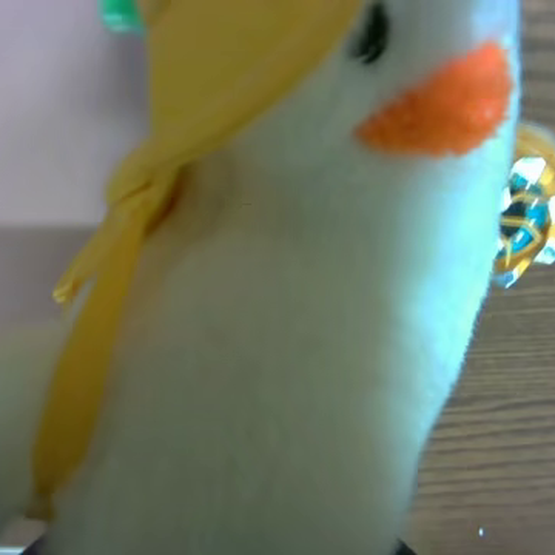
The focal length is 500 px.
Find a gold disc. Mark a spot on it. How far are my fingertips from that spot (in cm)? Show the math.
Where the fingertips would meet: at (215, 459), depth ≈ 9.5 cm
Gold disc: at (537, 216), depth ≈ 15.1 cm
Ahead = object depth − fingertip depth = 15.1 − 9.5 = 5.6 cm
Right of the fingertips ≈ 9.8 cm
Down from the fingertips ≈ -5.3 cm
Distance = √(ahead² + right² + down²) = √(5.6² + 9.8² + (-5.3)²) = 12.5 cm
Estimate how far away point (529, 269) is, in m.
0.200
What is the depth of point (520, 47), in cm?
16.4
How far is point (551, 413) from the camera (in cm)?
23.3
